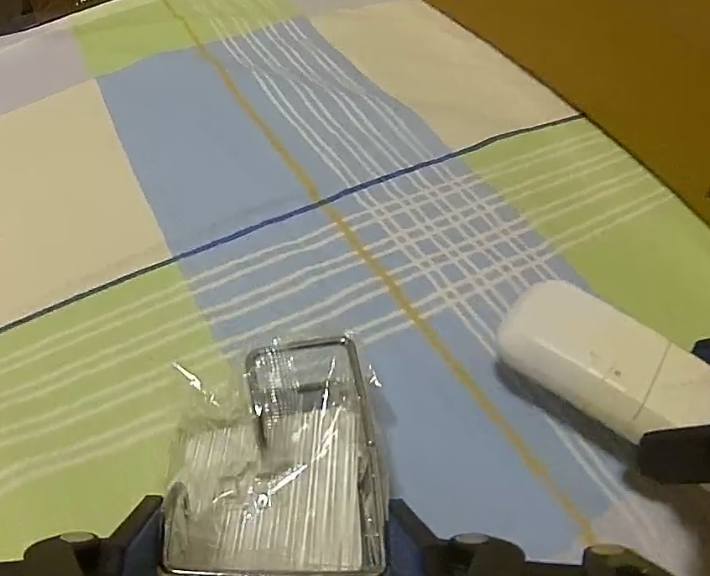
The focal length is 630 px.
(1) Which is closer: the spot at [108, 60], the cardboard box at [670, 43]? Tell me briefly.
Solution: The cardboard box at [670, 43], I think.
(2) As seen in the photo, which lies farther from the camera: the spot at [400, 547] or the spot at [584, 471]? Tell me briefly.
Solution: The spot at [584, 471], it's more distant.
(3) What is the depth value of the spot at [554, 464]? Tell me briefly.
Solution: Approximately 7.7 inches.
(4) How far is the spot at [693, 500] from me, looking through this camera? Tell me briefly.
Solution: About 7.3 inches from the camera.
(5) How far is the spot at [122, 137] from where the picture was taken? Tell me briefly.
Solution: Somewhere near 12.1 inches.
